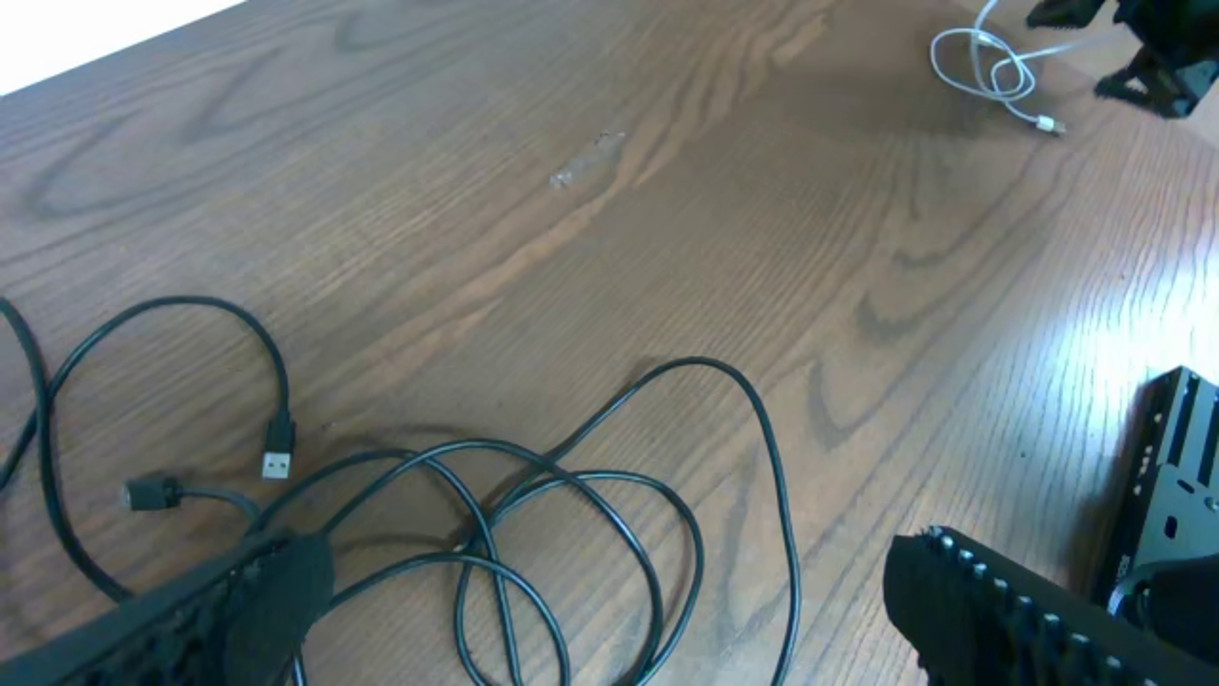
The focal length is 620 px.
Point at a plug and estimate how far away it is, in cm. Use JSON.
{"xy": [280, 429], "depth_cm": 32.6}
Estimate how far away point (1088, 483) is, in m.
0.402
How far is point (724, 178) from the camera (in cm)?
48.8
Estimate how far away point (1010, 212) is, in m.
0.525
